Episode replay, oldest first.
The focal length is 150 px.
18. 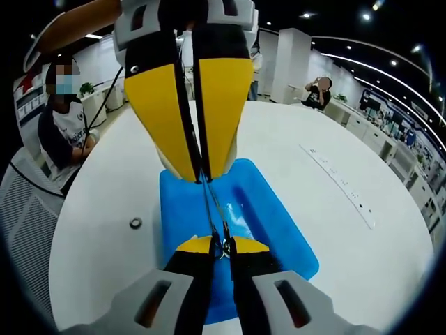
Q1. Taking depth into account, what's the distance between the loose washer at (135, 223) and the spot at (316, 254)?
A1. 9.6 in

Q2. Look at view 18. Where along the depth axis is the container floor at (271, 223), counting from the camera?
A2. 6.1 in

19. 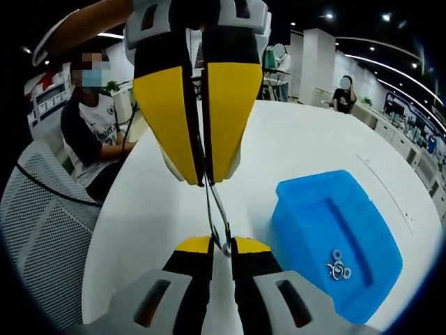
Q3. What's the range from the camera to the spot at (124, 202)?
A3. 7.0 in

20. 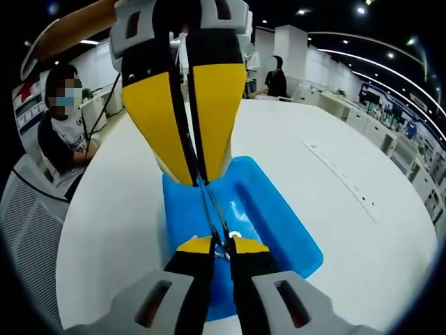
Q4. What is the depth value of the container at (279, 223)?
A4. 5.9 in

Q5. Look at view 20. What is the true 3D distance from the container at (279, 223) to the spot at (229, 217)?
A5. 2.6 in

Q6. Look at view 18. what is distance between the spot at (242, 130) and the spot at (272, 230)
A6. 12.0 in

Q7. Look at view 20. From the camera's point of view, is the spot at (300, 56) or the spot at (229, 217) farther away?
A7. the spot at (300, 56)

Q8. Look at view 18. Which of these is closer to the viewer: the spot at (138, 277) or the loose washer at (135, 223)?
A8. the spot at (138, 277)

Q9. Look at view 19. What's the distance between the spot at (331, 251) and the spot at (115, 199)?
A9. 11.9 in

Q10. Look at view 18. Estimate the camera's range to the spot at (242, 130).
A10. 15.7 in

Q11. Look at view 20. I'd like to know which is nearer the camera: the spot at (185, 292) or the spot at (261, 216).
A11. the spot at (185, 292)

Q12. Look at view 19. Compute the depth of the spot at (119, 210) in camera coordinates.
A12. 6.5 in

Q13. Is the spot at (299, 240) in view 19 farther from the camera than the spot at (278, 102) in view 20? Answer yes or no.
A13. no

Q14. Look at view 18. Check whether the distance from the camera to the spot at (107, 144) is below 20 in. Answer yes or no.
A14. yes

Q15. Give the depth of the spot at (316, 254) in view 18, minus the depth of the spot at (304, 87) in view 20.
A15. -95.1 in

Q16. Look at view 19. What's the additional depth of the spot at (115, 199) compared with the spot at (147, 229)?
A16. 1.2 in

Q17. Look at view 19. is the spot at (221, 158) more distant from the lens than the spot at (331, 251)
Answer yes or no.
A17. no

